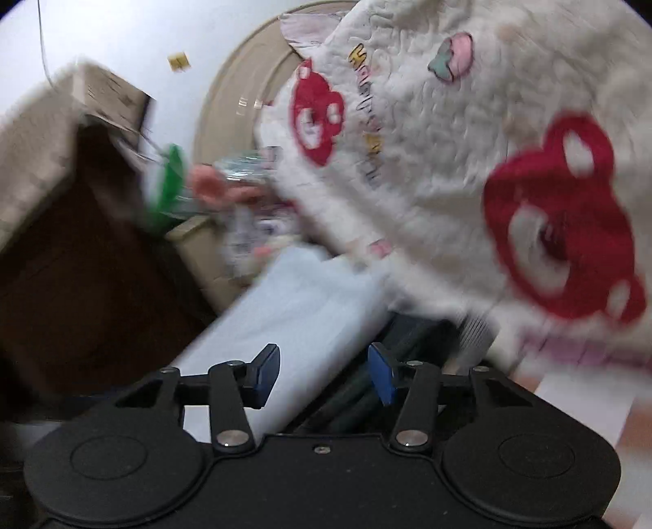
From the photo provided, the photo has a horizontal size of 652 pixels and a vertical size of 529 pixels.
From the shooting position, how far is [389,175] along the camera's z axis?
1.535 ft

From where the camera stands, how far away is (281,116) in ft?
2.340

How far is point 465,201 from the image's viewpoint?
36.4 cm

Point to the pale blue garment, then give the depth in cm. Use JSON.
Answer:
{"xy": [294, 321], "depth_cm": 22.7}

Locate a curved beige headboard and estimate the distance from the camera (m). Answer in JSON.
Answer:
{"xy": [241, 81], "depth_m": 0.923}

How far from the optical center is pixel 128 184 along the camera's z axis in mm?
585

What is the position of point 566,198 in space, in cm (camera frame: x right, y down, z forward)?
(25.4, -8.4, 23.0)

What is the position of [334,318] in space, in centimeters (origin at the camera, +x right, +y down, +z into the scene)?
(0.8, 2.8, 21.5)

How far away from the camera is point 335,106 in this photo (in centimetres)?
49.2

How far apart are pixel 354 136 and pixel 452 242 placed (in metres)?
0.247

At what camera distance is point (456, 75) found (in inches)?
10.42

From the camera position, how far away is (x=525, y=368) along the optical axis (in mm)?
334

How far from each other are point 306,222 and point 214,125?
59.3 centimetres

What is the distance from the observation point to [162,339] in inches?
20.75

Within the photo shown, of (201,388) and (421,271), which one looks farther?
(421,271)

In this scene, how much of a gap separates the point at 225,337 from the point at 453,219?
342 mm

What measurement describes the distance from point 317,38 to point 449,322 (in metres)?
1.138

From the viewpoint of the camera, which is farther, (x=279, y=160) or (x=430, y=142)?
(x=279, y=160)

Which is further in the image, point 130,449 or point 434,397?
point 434,397
